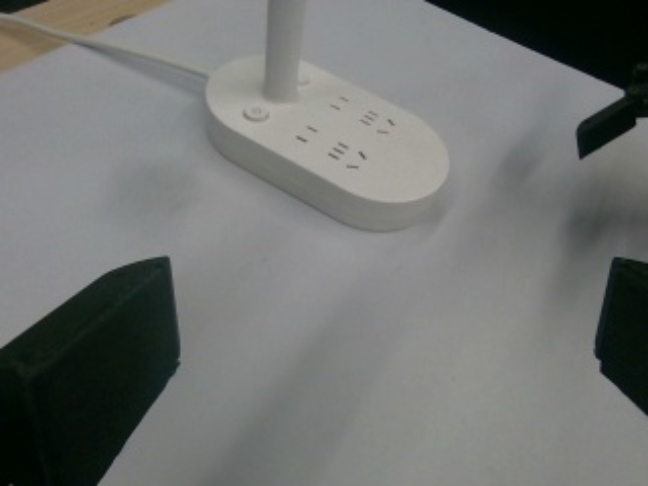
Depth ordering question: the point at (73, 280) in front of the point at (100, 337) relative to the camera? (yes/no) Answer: no
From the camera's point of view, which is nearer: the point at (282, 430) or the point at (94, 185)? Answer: point at (282, 430)
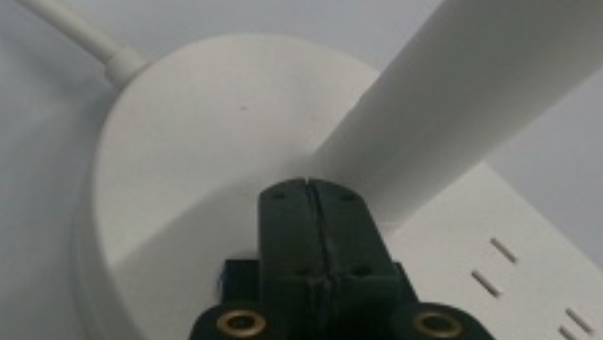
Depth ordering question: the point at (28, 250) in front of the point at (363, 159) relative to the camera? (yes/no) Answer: no
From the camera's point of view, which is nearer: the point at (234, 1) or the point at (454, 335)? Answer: point at (454, 335)
